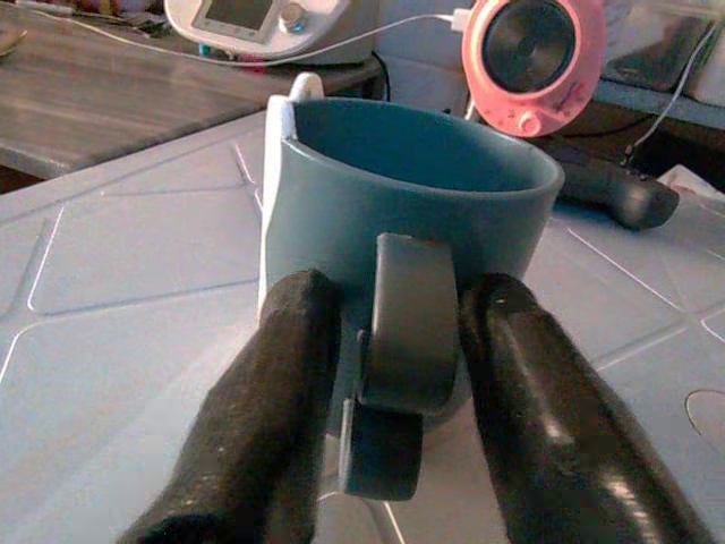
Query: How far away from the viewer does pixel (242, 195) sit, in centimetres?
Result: 28.9 centimetres.
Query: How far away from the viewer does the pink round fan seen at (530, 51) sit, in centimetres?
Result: 41.8 centimetres.
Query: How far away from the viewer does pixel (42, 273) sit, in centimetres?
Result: 19.5 centimetres.
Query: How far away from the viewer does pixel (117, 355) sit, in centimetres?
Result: 16.4 centimetres.
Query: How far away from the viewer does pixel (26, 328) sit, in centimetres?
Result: 16.8 centimetres.
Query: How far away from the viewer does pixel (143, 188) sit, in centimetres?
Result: 27.4 centimetres.
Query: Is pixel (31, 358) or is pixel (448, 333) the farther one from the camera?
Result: Pixel (31, 358).
